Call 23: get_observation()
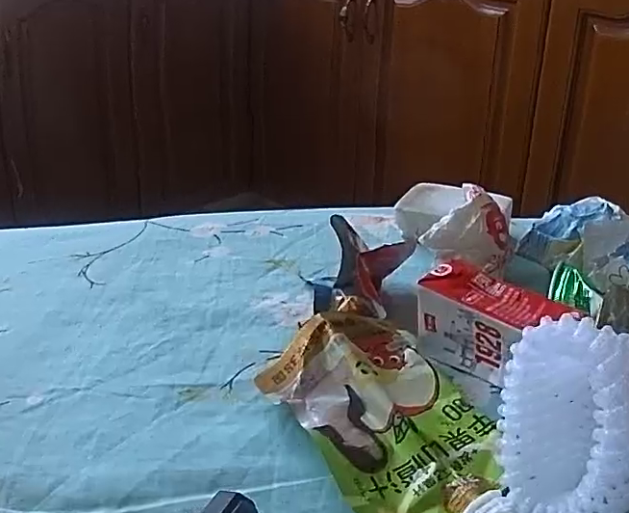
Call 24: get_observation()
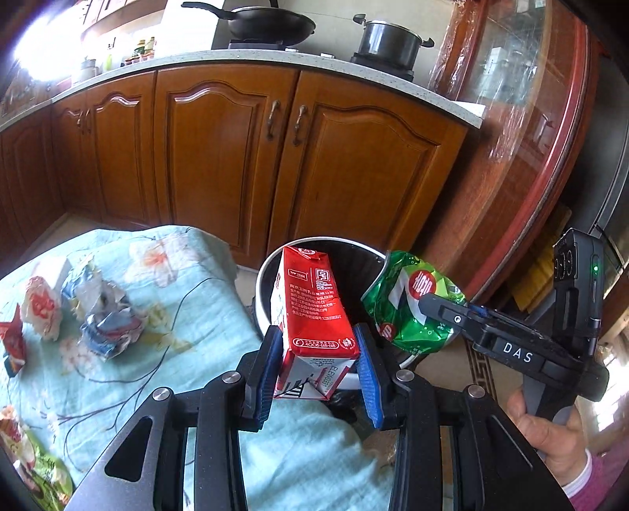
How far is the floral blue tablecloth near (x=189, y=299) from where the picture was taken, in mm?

The picture puts the floral blue tablecloth near (x=189, y=299) at a depth of 260 millimetres.

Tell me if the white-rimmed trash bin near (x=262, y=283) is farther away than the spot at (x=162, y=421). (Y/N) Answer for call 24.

Y

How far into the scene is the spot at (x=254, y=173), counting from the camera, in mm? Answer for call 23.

The depth of the spot at (x=254, y=173) is 1981 millimetres.

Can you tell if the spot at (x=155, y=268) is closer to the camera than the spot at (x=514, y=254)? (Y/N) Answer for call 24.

Y

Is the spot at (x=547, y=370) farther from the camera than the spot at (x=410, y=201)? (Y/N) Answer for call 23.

N

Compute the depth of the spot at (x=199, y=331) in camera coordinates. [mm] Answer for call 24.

The scene depth at the spot at (x=199, y=331) is 235 millimetres.

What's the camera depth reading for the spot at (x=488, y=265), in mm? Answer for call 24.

The estimated depth of the spot at (x=488, y=265) from the camera is 510 millimetres.

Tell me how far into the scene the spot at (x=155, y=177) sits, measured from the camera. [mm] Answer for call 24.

The distance from the camera to the spot at (x=155, y=177) is 768 millimetres.

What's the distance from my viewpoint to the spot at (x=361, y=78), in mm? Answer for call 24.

The spot at (x=361, y=78) appears at a camera distance of 492 millimetres.

